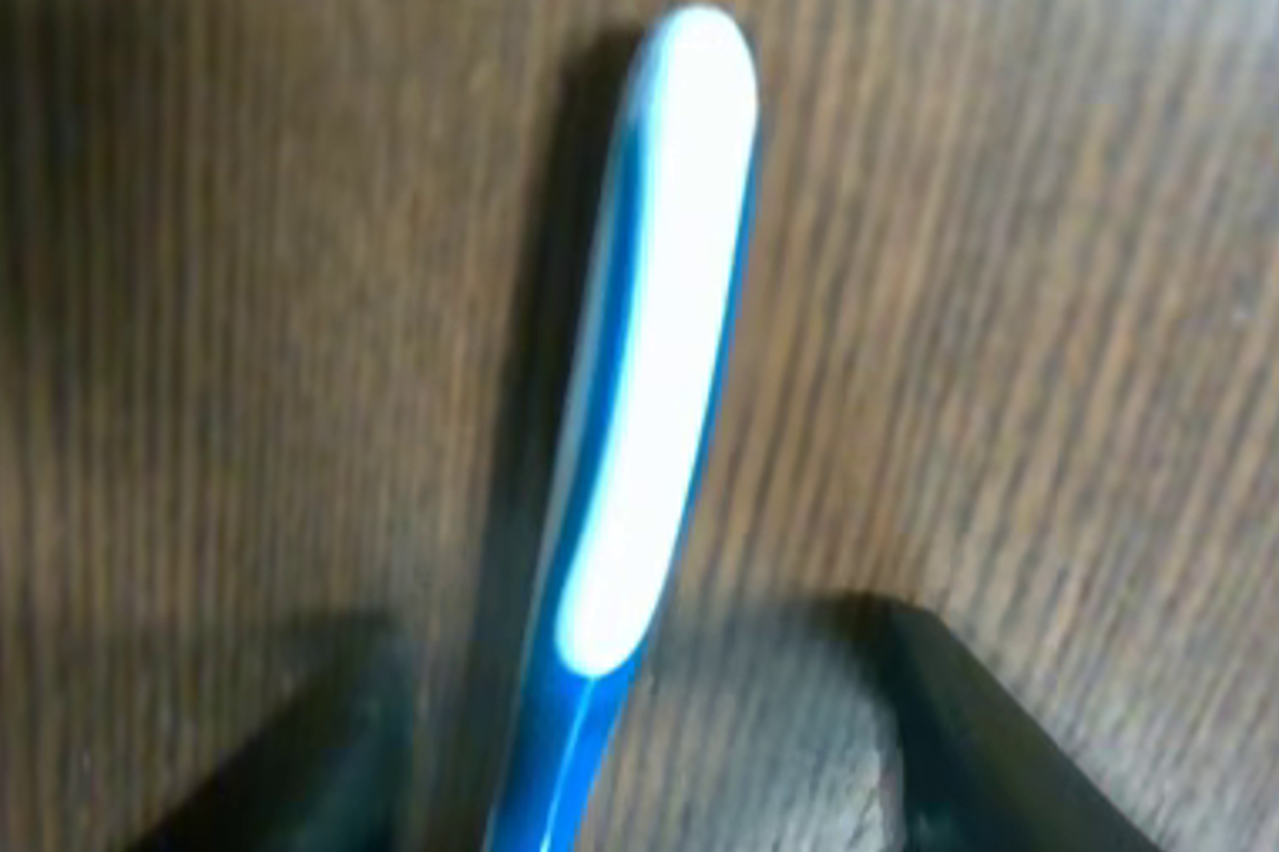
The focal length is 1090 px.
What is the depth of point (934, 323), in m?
0.09
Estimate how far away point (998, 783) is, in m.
0.07
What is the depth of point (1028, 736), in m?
0.07
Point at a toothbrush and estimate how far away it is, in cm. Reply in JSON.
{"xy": [662, 290], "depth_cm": 7.5}
